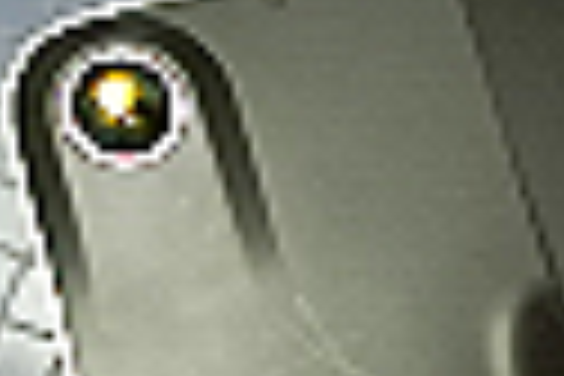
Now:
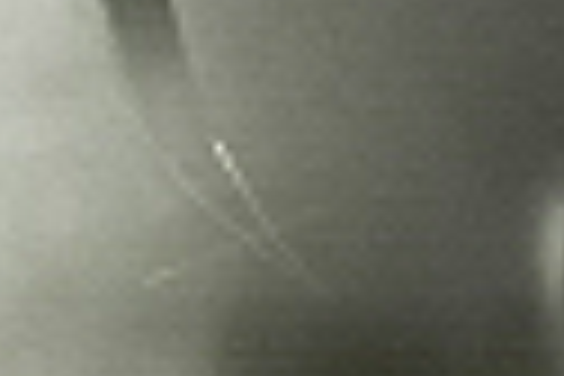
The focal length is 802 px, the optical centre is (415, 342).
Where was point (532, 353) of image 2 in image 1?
out of view
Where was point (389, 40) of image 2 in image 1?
[394, 234]
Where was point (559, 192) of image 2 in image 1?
[500, 310]
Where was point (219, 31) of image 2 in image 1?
[298, 239]
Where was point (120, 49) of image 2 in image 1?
[246, 255]
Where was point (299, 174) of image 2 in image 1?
[346, 313]
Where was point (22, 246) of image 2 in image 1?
[196, 364]
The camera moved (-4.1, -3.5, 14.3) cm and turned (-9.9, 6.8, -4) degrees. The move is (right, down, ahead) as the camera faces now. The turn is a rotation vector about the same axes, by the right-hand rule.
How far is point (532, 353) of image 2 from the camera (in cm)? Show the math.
Same point in image 1: out of view, so can't triangulate
Depth ≈ 23.0 cm
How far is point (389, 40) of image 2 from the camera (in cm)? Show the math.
Same point in image 1: (394, 234)
Lens distortion: small
Corrected for the turn = (394, 234) rotated by (9.9, -6.8, 4) degrees = (308, 81)
Parallax in x = 308 − 389 = -81 px
Pixels from centre = 308 − 415 = -107 px
Depth = (focal length × move right − pixels from centre × move ahead) / parallax = (802 × (-4.1) − (-107) × 14.3) / (-81) = (-3288.2 − (-1530.1)) / (-81) = -1758.1 / (-81) = 21.7 cm
